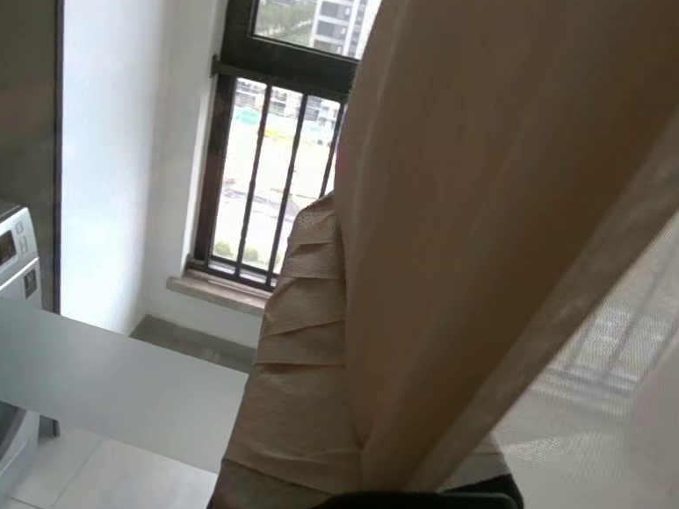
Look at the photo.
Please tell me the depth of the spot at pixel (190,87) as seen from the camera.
It's 1.64 m away.
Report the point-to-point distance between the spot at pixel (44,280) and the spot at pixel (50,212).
Close to 0.16 m.
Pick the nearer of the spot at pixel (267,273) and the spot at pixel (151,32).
That would be the spot at pixel (151,32).
